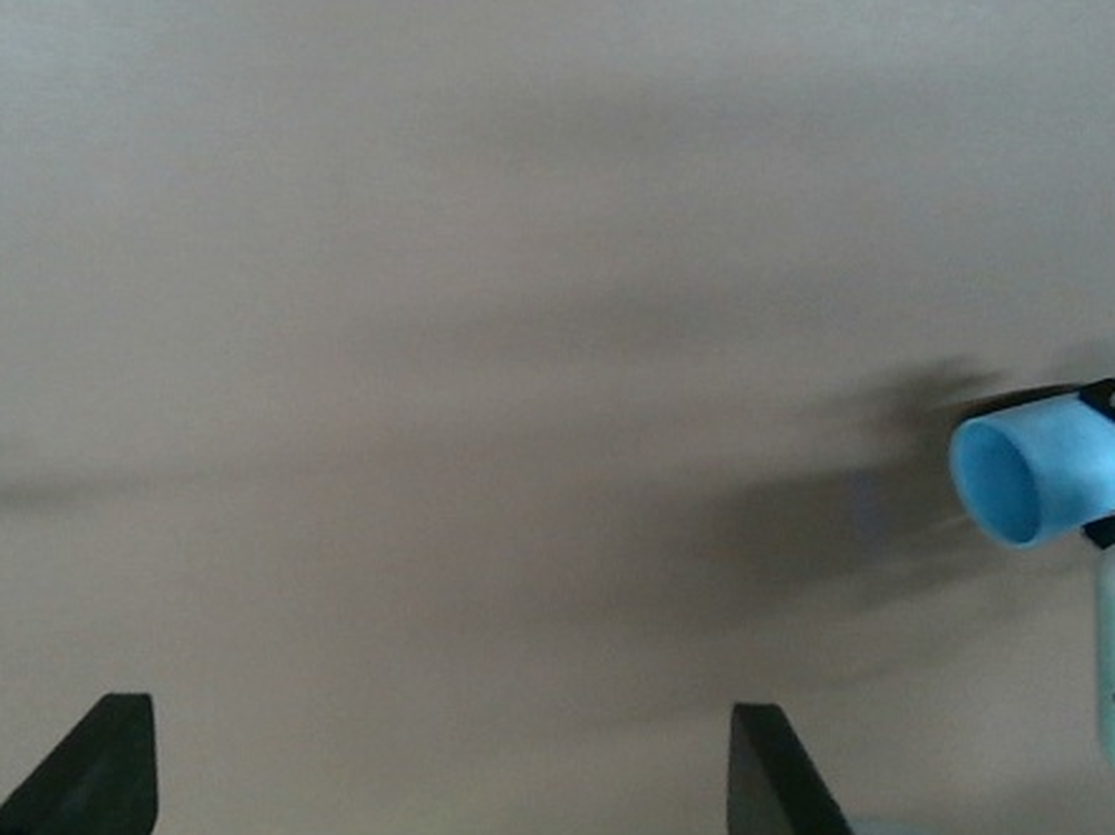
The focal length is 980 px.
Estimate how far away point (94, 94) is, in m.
0.44
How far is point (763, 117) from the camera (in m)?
0.50
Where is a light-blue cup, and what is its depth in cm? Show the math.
Position in the image: (1043, 467)
Endpoints: (1024, 404), (1067, 531)
Size in pixels = √((1067 - 1024)² + (531 - 404)²) = 134 px
Physical size ≈ 7.0 cm
Depth = focal length × physical size / size in pixels = 980 × 7.0 / 134 = 51.2 cm
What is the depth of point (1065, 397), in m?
0.53
